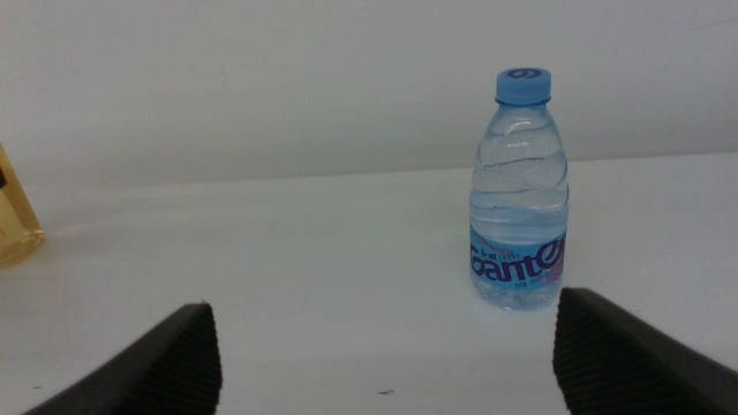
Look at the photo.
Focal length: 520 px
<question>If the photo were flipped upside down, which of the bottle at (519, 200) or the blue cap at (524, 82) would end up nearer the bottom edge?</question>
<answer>the blue cap</answer>
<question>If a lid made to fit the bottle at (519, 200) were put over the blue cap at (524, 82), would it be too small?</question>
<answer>no</answer>
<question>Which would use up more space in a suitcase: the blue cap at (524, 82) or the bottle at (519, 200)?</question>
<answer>the bottle</answer>
